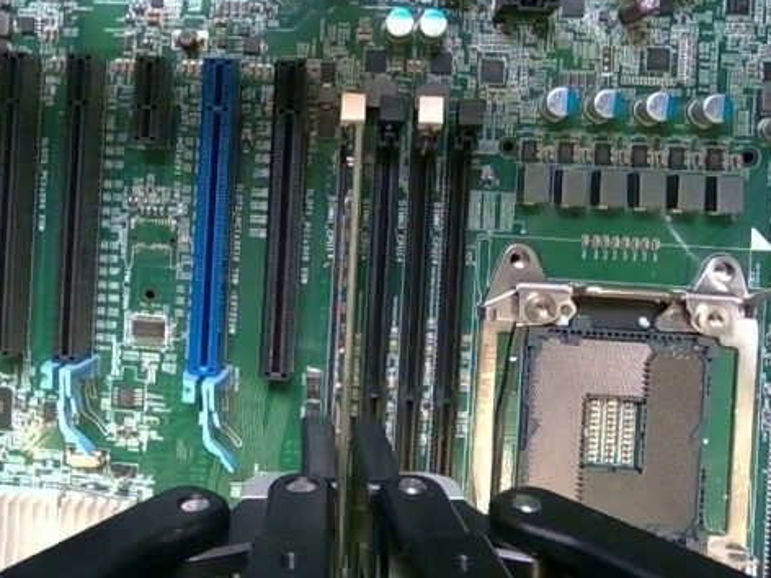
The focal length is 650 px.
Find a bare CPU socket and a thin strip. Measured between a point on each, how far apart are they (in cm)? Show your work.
Bare CPU socket: pixel (613, 418), depth ≈ 18.0 cm
Thin strip: pixel (343, 289), depth ≈ 18.6 cm
Gap in the image plane ≈ 8.4 cm
Depth gap = 18.6 - 18.0 = 0.6 cm
Distance = √(gap in the image plane² + depth gap²) = √(8.4² + 0.6²) = 8.4 cm
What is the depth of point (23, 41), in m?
0.197
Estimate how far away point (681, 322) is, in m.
0.179
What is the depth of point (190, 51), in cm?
19.3
